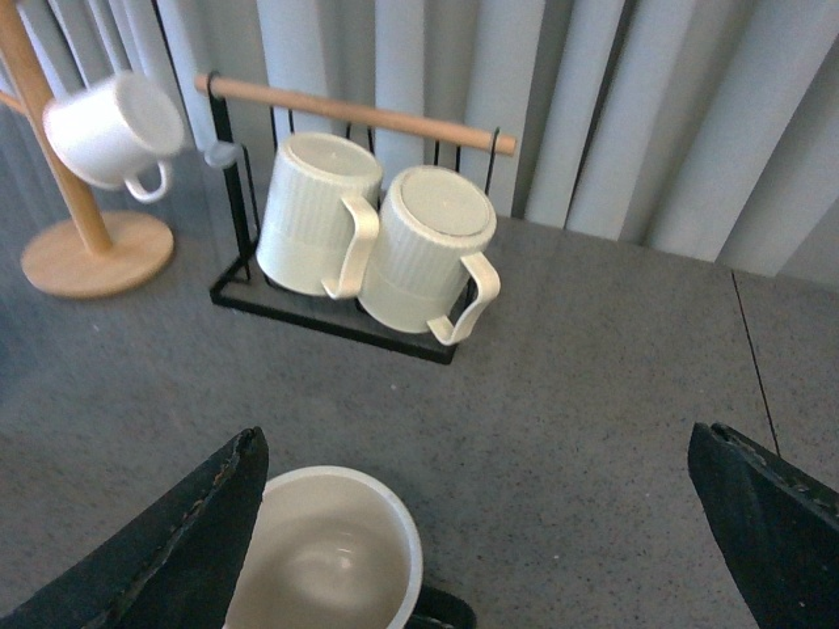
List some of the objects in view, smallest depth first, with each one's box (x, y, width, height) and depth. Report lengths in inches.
white mug: [224, 467, 198, 162]; 12.9 in
white mug: [358, 166, 141, 180]; 13.5 in
white mug: [256, 132, 127, 167]; 14.8 in
white mug: [43, 72, 141, 131]; 15.7 in
black dish rack: [206, 72, 293, 292]; 19.9 in
wooden mug tree: [0, 0, 173, 299]; 20.1 in

